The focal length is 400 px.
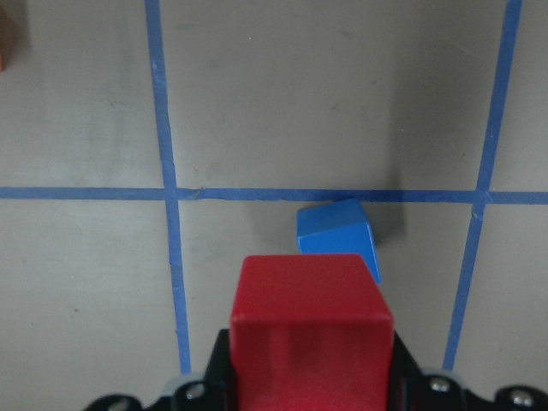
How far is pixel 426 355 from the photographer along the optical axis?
0.35 m

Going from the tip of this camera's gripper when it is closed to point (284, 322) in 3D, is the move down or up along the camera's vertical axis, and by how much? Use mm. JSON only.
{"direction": "up", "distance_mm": 24}

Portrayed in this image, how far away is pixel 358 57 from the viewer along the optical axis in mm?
272

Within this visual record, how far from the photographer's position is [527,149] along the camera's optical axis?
289 mm

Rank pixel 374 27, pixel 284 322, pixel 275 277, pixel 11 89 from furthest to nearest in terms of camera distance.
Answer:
1. pixel 11 89
2. pixel 374 27
3. pixel 275 277
4. pixel 284 322

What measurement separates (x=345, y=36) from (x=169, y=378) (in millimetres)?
331

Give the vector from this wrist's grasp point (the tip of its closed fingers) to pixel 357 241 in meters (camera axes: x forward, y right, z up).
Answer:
(0.104, 0.041, 0.035)

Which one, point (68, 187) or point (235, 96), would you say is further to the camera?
point (68, 187)

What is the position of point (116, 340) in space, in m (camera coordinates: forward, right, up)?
(0.360, -0.148, -0.125)

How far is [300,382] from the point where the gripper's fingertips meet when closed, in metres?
0.04

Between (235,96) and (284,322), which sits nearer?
(284,322)

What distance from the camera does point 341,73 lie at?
10.86 inches

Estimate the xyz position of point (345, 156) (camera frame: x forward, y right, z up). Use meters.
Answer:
(0.295, 0.050, 0.035)

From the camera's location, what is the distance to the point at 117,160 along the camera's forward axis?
0.30 metres

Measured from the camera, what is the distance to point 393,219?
310 millimetres

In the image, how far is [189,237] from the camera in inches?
12.69

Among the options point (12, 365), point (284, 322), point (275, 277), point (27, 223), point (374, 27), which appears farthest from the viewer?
point (12, 365)

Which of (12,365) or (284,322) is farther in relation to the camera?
(12,365)

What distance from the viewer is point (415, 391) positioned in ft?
0.36

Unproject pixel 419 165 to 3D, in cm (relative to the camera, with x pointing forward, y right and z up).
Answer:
(29.6, 10.5, 2.8)

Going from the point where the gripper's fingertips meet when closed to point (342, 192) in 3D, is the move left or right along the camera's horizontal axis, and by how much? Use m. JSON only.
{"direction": "right", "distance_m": 0.038}

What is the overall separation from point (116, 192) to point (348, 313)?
247 millimetres

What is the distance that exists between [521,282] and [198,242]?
268mm

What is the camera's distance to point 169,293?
0.34 meters

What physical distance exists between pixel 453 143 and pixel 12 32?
1.059 feet

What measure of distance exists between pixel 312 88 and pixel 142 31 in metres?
0.12
